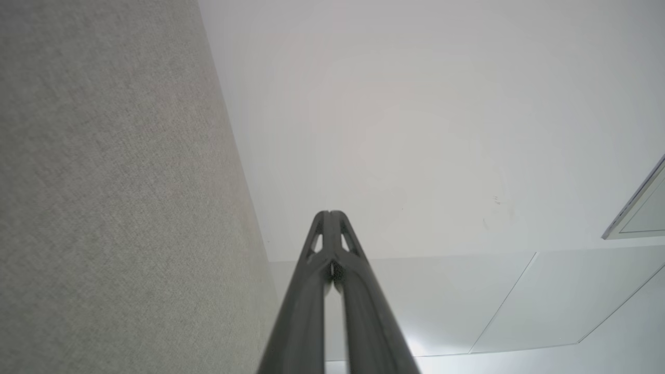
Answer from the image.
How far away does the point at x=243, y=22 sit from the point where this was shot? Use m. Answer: 0.459m
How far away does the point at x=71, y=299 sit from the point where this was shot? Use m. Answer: 0.134m
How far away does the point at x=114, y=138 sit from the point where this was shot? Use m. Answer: 0.166m
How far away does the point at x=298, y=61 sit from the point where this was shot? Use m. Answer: 0.490m
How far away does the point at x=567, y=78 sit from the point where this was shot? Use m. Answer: 0.470m
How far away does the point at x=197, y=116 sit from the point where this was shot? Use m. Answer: 0.274m
